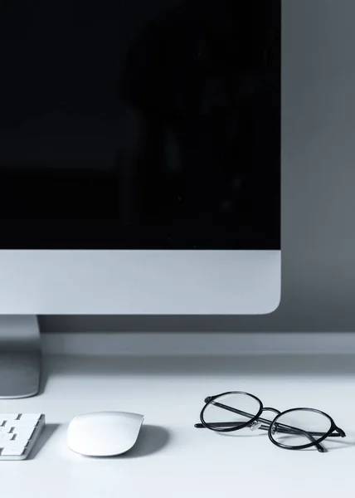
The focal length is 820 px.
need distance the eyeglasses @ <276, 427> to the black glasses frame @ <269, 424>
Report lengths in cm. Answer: around 1.3 cm
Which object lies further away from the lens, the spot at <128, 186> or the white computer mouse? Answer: the spot at <128, 186>
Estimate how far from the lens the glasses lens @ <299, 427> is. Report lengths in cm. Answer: around 78.3 cm
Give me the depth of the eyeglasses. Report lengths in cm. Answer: around 77.5 cm
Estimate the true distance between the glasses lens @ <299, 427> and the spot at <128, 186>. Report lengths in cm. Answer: around 29.9 cm
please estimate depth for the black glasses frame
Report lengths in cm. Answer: around 78.6 cm
